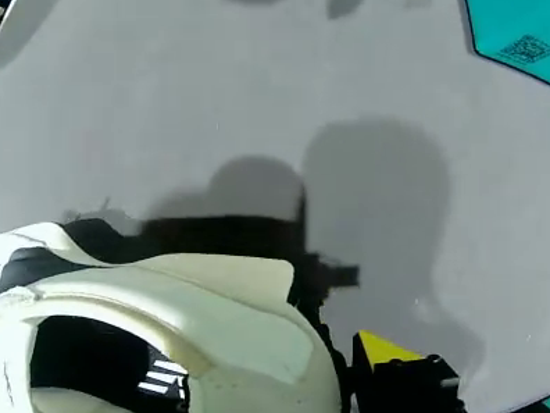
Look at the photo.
[request] What depth would a depth sensor at the camera report for pixel 547,337?
[reply] Approx. 20.1 centimetres.
[request] What's the distance from my viewpoint to pixel 397,0?
[reply] Approx. 20.3 centimetres.
[request] distance camera pixel 310,4
[reply] Approx. 20.7 centimetres.
[request] Tell me if pixel 307,187 is beyond 50 centimetres from the camera.
[reply] Nope.
[request] Need depth of pixel 486,124 from the camera.
[reply] Approx. 20.2 centimetres.
[request] What is the depth value of pixel 377,196?
[reply] Approx. 20.9 centimetres.
[request] What's the camera's distance to pixel 129,237?
[reply] Approx. 22.0 centimetres.
